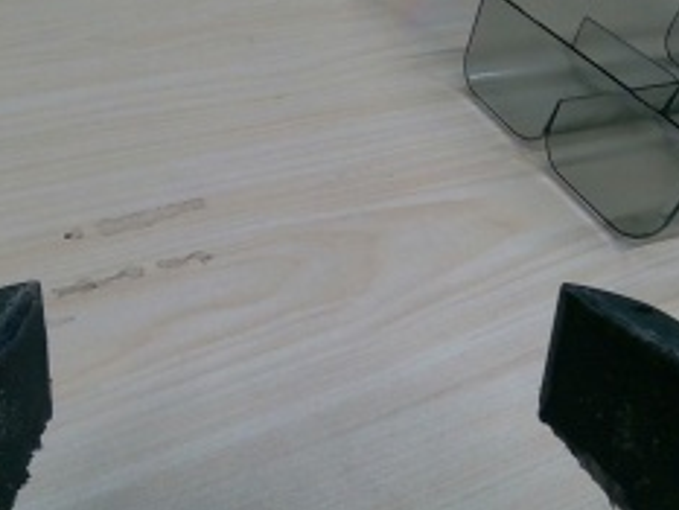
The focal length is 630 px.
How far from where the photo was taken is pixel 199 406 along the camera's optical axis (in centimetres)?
18.9

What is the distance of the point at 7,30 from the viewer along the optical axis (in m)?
0.329

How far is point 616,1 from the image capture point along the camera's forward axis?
0.362 metres

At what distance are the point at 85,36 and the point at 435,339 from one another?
25.4 cm

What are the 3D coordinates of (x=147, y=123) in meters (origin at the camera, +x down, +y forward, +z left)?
(-0.061, 0.287, 0.090)

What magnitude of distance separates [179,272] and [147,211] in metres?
0.036

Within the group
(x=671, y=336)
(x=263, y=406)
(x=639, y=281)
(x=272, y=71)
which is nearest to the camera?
(x=671, y=336)

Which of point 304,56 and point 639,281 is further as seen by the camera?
point 304,56

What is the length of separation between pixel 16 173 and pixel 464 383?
195 millimetres

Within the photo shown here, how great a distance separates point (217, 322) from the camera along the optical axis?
0.213 meters

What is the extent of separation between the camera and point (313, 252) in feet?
0.800

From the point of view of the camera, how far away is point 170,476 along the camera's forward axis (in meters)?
0.171

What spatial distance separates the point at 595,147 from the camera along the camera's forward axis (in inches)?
11.08

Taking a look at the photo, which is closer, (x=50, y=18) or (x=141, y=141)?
(x=141, y=141)

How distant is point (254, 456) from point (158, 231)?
0.100 metres

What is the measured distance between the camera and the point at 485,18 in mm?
321

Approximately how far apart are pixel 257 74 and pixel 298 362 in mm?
182

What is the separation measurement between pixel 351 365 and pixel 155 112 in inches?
6.41

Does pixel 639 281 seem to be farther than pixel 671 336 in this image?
Yes

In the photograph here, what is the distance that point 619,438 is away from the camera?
0.299ft

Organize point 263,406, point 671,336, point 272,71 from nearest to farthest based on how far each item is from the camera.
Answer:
point 671,336, point 263,406, point 272,71

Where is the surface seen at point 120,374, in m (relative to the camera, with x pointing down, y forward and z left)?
(0.038, 0.191, 0.069)

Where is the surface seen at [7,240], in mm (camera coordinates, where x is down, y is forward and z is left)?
(-6, 222, 125)
